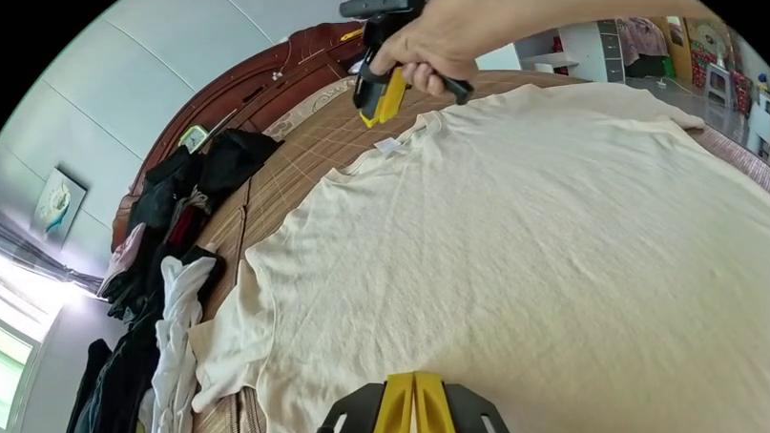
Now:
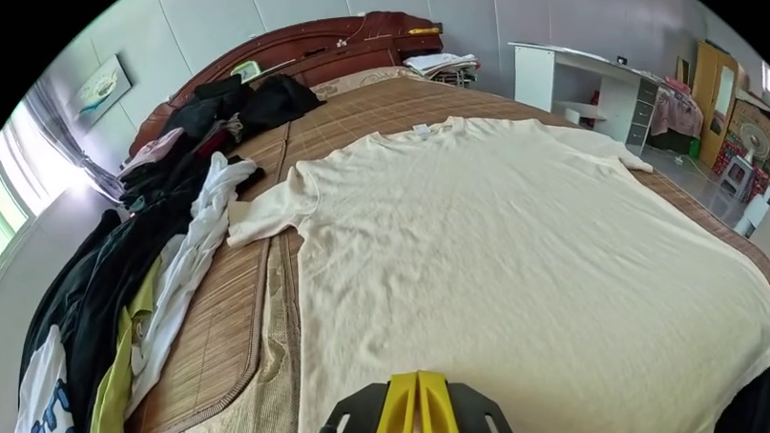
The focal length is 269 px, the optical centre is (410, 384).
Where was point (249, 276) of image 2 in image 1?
out of view
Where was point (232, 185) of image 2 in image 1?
[190, 298]
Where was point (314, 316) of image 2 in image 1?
out of view
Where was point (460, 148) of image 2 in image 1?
[451, 159]
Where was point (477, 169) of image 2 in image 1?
[492, 193]
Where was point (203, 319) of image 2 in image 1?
out of view
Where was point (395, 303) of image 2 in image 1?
out of view
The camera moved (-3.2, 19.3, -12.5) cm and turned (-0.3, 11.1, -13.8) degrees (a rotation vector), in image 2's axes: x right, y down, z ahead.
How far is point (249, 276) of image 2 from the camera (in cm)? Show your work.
Same point in image 1: out of view, so can't triangulate
Depth by eye ≈ 33.6 cm
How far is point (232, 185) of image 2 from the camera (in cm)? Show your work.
Same point in image 1: (190, 298)
Lens distortion: too large to triangulate
Depth by eye ≈ 45.0 cm
